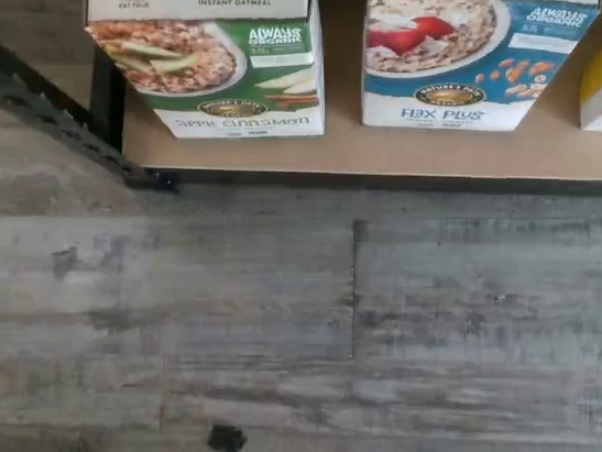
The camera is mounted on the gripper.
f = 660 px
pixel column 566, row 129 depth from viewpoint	21.6 inches
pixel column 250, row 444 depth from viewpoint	24.2 inches
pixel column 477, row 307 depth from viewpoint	24.0 inches
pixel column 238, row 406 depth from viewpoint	24.4 inches
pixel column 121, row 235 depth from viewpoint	25.6 inches
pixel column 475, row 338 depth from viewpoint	23.8 inches
